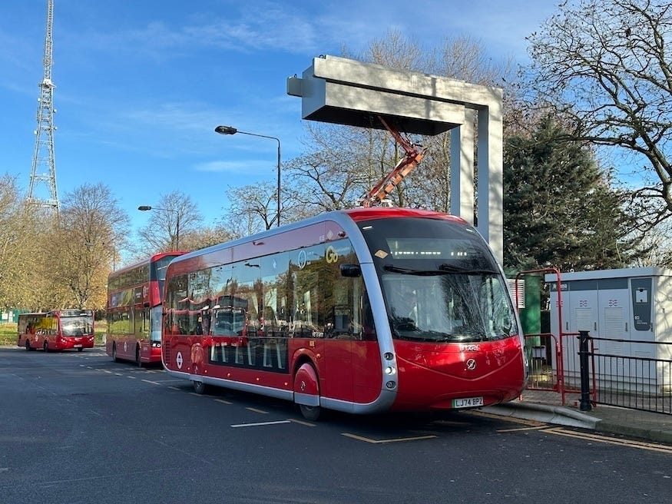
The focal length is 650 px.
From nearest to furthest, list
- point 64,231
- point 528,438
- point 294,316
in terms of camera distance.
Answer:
point 528,438 → point 294,316 → point 64,231

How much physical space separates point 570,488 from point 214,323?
995 cm

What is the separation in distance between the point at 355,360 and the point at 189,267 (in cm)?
873

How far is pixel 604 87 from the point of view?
18234mm

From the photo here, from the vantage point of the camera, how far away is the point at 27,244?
48.1 metres

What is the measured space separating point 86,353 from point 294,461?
36.8 metres

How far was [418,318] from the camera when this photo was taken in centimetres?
894

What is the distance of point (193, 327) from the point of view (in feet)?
52.9

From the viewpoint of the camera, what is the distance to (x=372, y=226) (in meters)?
9.57

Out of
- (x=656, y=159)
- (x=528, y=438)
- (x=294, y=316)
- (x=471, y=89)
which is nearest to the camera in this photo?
(x=528, y=438)

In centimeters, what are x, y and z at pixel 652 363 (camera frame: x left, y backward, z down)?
(-585, -1193, 205)

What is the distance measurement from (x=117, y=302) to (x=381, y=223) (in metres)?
22.1

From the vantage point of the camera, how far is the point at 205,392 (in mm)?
15812

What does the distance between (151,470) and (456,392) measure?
4061 mm

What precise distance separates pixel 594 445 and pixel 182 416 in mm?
7050

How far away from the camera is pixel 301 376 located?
1070cm

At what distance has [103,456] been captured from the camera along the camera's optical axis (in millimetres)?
8055

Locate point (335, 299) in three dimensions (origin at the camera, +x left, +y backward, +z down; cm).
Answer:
(1, -1000, 73)

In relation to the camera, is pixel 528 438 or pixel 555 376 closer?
pixel 528 438

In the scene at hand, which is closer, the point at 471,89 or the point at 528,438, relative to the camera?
the point at 528,438

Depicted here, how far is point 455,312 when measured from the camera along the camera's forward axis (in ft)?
30.0

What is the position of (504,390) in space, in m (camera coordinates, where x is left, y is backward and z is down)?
(-2.38, -9.16, 1.97)
